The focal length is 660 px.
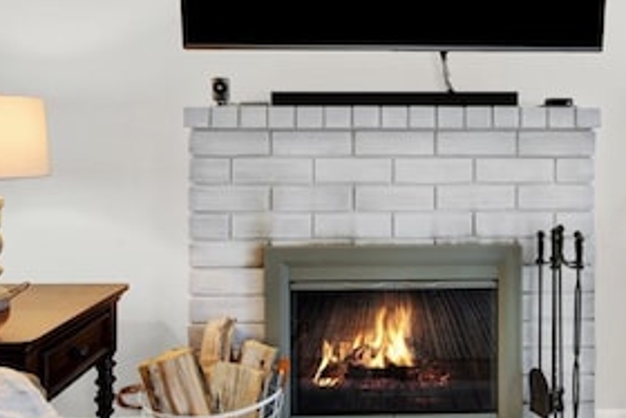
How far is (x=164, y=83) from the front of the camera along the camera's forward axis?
2445 millimetres

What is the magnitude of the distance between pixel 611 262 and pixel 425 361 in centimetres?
77

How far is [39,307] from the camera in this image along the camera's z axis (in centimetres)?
207

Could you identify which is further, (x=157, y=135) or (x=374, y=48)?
(x=157, y=135)

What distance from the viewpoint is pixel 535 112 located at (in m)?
2.23

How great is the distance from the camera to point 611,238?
235 cm

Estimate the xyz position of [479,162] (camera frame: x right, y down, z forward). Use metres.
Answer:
(0.60, -0.17, 2.30)

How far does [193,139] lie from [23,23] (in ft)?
2.46

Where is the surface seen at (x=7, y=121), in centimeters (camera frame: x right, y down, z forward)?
(-85, -26, 199)

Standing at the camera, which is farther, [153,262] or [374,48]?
[153,262]

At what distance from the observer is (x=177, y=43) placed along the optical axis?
2422mm

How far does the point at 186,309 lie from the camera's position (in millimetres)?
2536

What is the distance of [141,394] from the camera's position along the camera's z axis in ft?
7.46

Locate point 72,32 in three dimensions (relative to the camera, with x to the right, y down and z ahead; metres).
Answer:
(-0.85, -0.64, 2.45)

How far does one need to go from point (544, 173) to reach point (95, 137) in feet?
5.31

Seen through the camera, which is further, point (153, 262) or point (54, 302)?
point (153, 262)

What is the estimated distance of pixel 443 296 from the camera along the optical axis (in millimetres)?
2360

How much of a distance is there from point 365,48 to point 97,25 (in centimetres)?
102

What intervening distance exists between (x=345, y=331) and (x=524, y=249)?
0.70m

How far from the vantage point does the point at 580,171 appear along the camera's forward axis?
7.45 feet

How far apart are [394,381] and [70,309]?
1102 millimetres
